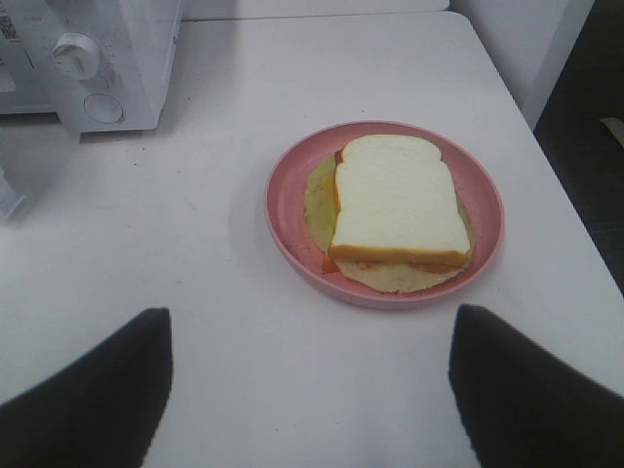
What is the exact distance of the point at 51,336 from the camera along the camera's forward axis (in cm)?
37.9

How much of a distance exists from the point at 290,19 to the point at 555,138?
1253 millimetres

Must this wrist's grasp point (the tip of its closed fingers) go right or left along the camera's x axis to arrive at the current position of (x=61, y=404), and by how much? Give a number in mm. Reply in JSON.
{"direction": "left", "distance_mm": 38}

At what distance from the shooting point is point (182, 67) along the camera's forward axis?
609 millimetres

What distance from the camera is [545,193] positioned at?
47.5 cm

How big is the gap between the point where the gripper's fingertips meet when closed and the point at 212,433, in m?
0.252

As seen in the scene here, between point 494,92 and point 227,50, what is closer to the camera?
point 494,92

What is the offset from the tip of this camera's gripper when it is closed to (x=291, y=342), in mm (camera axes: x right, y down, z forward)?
(-16, 67, 253)

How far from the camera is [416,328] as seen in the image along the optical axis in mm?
382

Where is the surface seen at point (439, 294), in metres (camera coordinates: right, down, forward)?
(0.097, 0.061, 0.371)

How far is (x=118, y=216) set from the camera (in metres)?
0.456

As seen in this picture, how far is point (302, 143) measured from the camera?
47.8 cm

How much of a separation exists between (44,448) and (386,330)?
1.102ft

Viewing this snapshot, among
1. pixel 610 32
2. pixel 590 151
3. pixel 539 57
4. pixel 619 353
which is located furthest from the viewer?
pixel 610 32

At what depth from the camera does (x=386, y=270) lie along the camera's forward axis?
15.42 inches

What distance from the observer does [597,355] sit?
0.369 metres

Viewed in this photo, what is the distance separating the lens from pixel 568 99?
68.97 inches

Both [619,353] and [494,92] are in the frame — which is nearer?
[619,353]

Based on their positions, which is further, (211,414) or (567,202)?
(567,202)

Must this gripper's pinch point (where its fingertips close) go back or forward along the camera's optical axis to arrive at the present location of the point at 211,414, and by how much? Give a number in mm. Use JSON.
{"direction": "forward", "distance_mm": 220}

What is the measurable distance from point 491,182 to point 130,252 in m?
0.328

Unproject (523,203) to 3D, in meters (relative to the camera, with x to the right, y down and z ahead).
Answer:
(0.201, -0.011, 0.467)

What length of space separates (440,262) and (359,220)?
0.233 ft

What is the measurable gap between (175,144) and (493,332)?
18.36 inches

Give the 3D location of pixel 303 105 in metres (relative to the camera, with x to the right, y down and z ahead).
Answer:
(-0.009, -0.126, 0.562)

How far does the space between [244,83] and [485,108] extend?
0.283 meters

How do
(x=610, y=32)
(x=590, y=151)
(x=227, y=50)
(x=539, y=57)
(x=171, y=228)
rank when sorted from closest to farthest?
(x=171, y=228) → (x=539, y=57) → (x=227, y=50) → (x=590, y=151) → (x=610, y=32)
